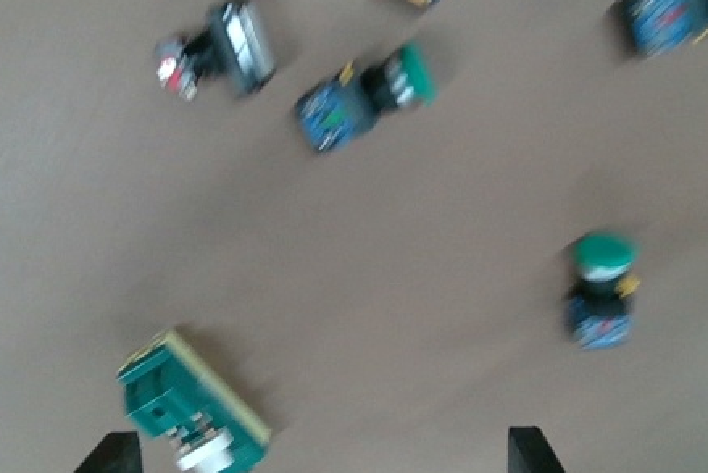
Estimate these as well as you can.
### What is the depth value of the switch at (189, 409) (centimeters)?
Roughly 42.5 centimeters.

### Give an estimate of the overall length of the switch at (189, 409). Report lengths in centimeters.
Roughly 12.3 centimeters at its longest.

